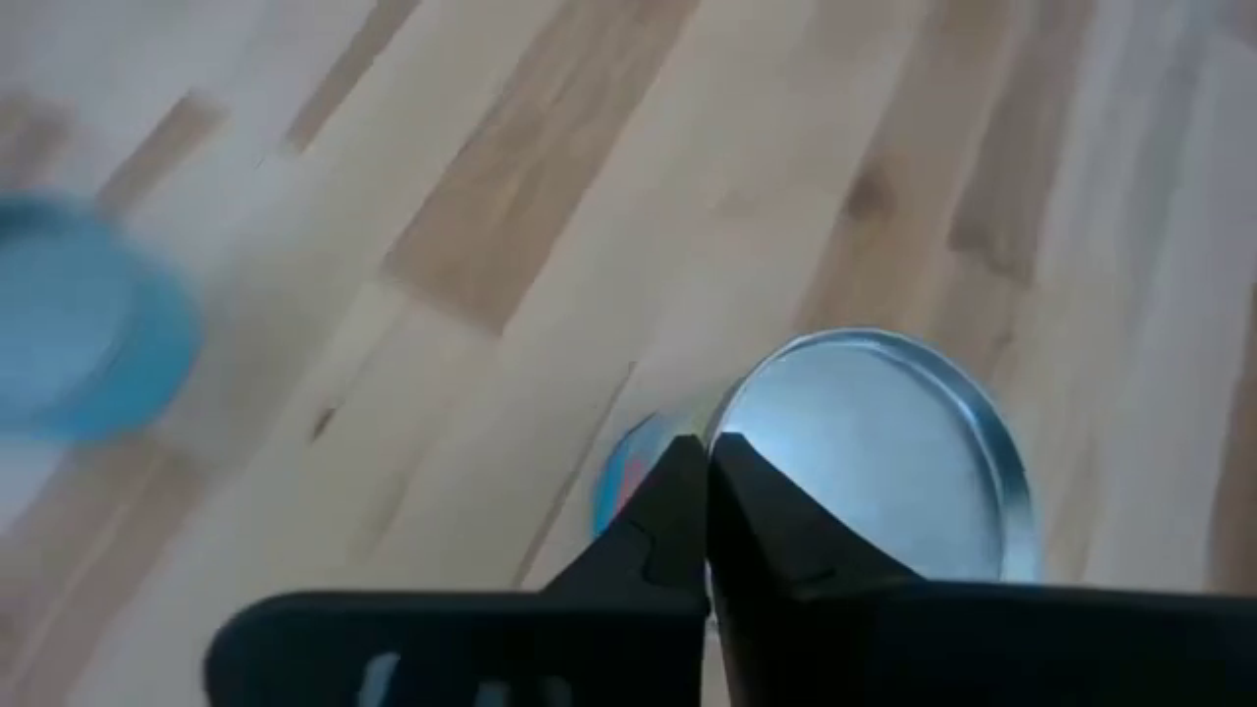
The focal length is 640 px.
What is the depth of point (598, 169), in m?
0.221
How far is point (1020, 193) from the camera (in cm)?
24.9
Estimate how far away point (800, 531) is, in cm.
6.9
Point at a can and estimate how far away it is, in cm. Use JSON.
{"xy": [861, 413], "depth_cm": 13.6}
